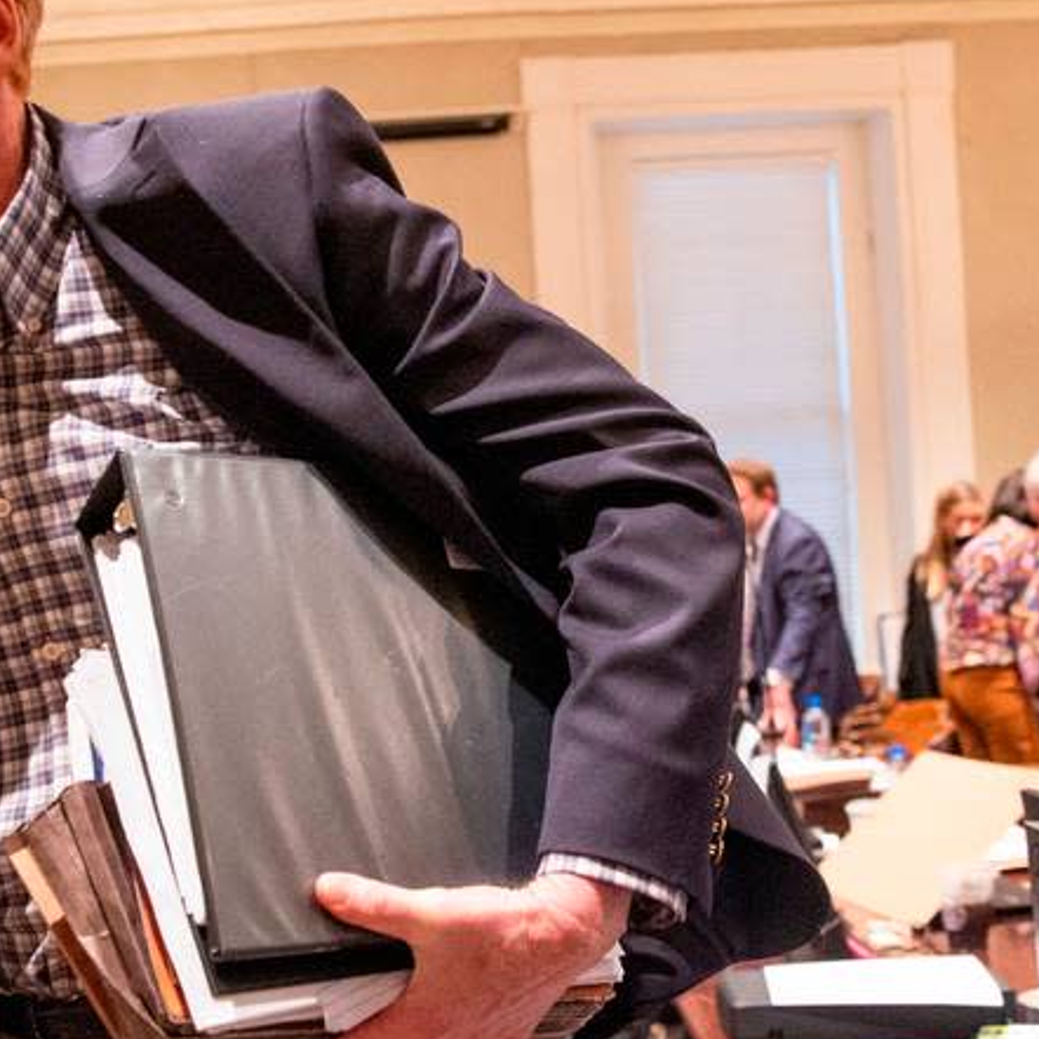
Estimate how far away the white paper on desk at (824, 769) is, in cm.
381.7
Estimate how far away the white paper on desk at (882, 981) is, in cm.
228.7
